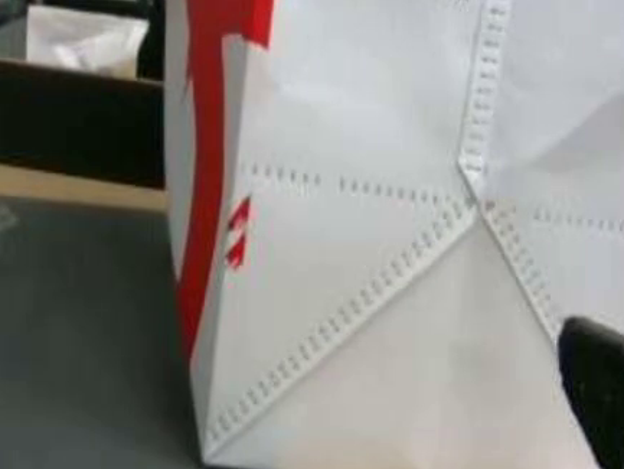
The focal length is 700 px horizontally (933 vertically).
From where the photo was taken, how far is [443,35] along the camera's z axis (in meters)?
0.267

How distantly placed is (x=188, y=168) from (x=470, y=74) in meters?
0.138

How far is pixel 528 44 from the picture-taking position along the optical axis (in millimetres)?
275

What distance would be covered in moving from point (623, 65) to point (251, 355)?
0.530 feet

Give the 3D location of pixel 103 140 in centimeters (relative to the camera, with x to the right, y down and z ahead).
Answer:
(-20.8, -6.9, 67.6)

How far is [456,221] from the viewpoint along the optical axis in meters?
0.281

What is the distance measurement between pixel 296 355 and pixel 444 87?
0.094 m

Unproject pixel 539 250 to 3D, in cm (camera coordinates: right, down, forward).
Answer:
(8.7, 0.6, 29.0)

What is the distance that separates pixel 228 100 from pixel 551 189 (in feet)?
0.416

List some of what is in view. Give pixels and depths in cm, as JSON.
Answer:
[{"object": "bag", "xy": [451, 143], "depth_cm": 27.5}]

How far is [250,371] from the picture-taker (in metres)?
0.273

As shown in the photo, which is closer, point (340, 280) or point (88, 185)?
point (340, 280)

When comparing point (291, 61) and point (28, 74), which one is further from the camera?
point (28, 74)

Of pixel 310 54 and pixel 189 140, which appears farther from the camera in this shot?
pixel 189 140

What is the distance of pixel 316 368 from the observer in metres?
0.279

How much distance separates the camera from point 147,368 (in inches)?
13.80

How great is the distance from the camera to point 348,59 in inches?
10.27

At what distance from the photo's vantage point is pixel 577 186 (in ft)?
0.947
